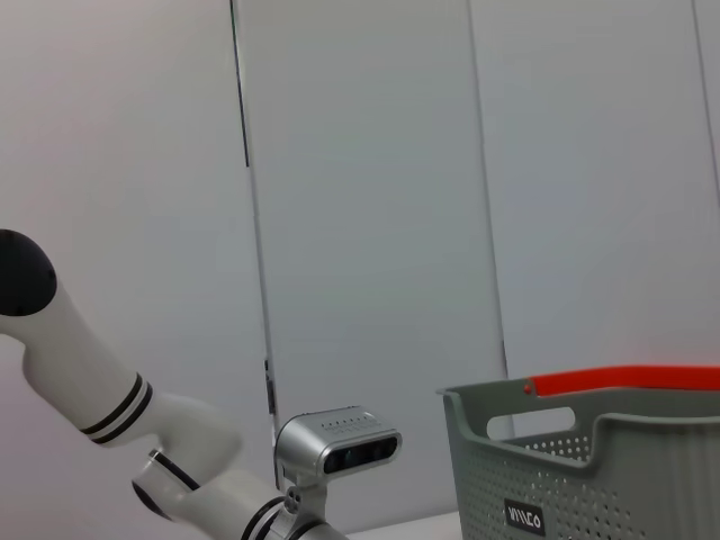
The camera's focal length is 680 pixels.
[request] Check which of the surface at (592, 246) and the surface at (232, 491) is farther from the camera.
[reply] surface at (592, 246)
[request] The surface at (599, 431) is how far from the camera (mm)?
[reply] 450
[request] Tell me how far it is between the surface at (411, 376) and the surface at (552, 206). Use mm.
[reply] 301
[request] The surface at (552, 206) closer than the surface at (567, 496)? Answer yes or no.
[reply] no
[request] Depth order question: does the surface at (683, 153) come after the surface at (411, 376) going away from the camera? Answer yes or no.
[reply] no
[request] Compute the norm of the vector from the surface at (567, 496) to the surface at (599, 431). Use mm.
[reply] 73
